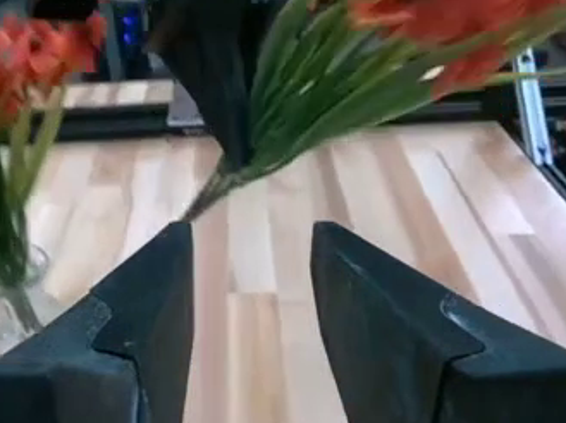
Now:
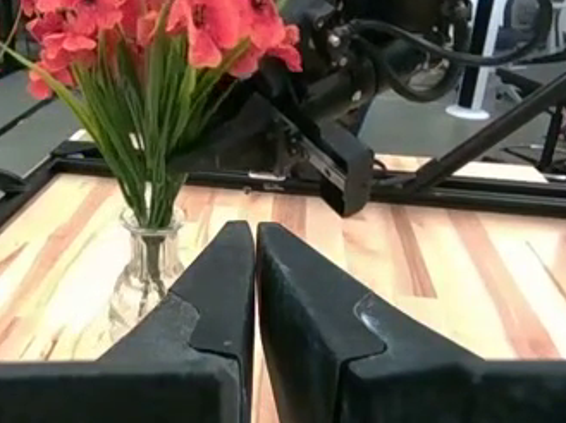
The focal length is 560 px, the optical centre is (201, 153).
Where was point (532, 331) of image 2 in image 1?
[442, 252]
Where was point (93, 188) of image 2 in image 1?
hidden
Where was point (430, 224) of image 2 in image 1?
[350, 150]
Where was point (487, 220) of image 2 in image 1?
[404, 137]
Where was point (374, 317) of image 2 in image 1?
on the gripper
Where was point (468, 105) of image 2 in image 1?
out of view
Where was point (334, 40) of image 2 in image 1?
hidden
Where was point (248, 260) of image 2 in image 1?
on the gripper
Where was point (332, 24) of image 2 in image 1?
moved
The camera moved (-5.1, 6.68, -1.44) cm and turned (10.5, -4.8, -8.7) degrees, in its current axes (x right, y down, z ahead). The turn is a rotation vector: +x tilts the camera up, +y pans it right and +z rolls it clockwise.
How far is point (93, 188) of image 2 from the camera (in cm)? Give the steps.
Same point in image 1: hidden, so can't triangulate
Estimated depth ≈ 77.8 cm
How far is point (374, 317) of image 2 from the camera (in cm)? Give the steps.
Same point in image 1: it moves with the camera, so can't triangulate
Estimated depth ≈ 6.8 cm
